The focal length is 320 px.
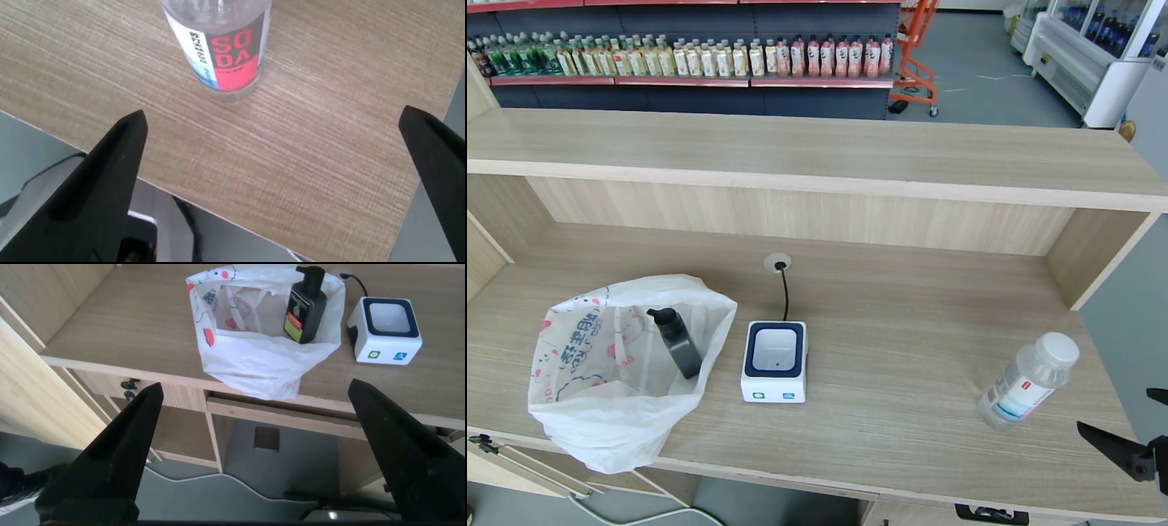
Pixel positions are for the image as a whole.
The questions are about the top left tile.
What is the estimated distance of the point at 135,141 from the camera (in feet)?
0.368

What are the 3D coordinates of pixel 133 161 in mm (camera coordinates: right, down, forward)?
(-33, 10, 111)

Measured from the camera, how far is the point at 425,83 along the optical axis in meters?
0.307

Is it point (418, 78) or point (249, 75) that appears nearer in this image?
point (249, 75)

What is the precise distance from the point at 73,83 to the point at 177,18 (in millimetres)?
201

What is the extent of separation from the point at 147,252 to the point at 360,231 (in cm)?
70.6

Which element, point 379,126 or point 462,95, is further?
point 462,95

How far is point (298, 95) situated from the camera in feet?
0.998

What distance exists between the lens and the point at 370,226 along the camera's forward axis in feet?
0.941

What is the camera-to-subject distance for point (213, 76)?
0.220 m

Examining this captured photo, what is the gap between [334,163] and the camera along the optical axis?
295mm

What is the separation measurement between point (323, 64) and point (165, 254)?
0.648m

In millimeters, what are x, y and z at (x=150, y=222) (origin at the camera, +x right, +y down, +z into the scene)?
(-202, 225, 808)

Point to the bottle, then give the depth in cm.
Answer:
[218, 24], 14.6 cm

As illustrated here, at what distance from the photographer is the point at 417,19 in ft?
1.035

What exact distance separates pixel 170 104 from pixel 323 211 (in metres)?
0.171

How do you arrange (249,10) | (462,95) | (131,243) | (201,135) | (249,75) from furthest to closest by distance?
(462,95) > (131,243) > (201,135) > (249,75) > (249,10)

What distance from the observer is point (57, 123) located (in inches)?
11.95
